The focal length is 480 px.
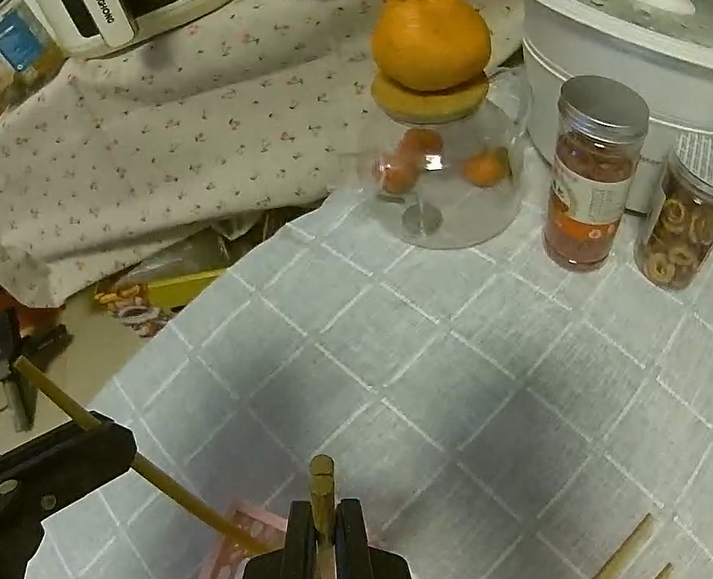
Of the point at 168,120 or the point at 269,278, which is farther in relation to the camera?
the point at 168,120

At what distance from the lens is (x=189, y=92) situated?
51.3cm

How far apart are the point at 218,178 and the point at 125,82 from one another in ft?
0.583

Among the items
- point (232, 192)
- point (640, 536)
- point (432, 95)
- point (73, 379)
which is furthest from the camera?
point (73, 379)

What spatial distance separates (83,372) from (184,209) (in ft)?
1.265

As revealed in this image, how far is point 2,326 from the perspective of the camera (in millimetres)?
677

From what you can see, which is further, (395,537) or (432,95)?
(432,95)

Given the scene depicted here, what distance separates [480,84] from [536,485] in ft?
0.889

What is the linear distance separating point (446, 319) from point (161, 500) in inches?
10.20

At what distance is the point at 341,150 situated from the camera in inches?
23.06

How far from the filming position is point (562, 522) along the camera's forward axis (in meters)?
0.256

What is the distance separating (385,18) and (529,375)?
10.26 inches

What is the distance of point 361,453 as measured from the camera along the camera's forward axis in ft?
1.012

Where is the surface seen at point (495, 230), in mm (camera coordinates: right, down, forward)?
(115, -52, 384)

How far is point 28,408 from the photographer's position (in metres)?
0.705

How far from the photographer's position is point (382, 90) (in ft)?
1.049

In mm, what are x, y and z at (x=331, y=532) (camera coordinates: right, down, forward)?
(-6, 58, 103)

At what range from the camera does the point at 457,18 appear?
0.865 ft

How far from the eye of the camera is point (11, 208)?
1.782ft

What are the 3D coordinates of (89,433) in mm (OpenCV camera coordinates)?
(-86, 43, 129)

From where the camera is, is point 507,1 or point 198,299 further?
point 507,1

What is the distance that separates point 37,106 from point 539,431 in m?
0.623

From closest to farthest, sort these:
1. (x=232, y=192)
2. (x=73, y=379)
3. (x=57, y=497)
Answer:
(x=57, y=497)
(x=232, y=192)
(x=73, y=379)
